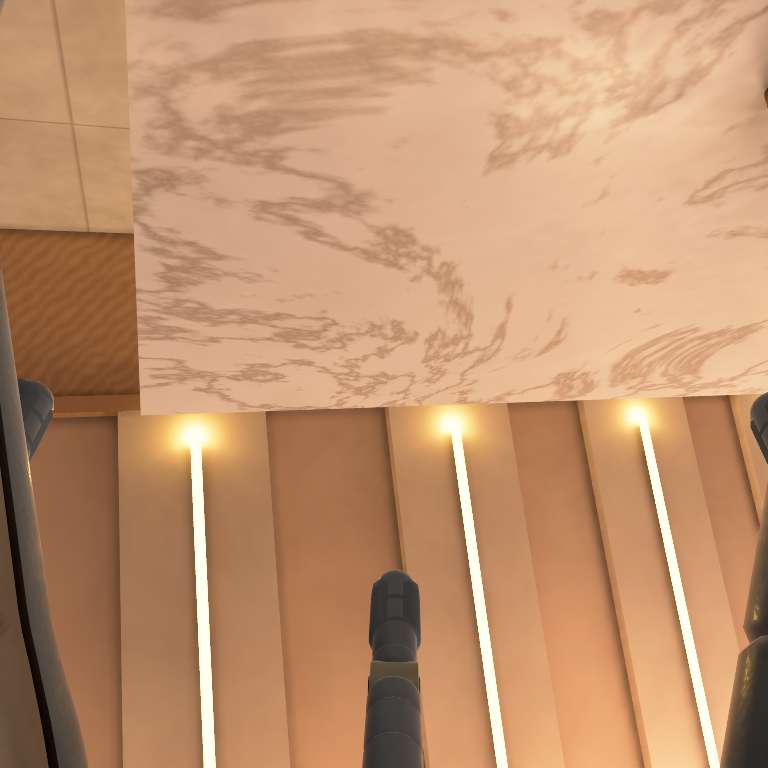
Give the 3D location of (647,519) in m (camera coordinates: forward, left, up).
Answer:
(2.627, -0.940, -0.483)

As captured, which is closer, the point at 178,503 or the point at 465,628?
the point at 178,503

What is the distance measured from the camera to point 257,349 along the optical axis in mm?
709

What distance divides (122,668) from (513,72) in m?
2.045

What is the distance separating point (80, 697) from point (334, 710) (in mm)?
713

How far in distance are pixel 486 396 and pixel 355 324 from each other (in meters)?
0.375

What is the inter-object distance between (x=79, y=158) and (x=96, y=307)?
0.490m

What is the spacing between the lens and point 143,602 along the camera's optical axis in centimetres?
206.9

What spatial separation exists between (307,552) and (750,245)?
1.894 meters

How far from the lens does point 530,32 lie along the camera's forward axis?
0.332 m

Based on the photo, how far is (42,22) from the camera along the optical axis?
1513 mm

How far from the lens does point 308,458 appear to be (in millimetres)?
2384

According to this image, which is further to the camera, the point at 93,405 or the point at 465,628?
the point at 465,628

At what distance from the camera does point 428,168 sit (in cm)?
43.2

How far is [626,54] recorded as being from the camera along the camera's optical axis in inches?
13.92

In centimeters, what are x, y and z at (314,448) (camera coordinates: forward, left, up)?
(239.9, 22.6, -21.0)

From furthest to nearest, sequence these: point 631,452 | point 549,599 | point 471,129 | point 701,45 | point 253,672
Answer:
1. point 631,452
2. point 549,599
3. point 253,672
4. point 471,129
5. point 701,45

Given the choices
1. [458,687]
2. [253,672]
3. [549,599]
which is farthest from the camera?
[549,599]

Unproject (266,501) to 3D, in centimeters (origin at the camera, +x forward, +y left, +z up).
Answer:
(225.0, 35.9, -35.9)

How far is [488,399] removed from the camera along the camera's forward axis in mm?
1019

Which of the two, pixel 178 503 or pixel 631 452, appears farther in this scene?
pixel 631 452

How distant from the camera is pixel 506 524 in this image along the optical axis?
96.91 inches

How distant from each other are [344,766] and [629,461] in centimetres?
140.9
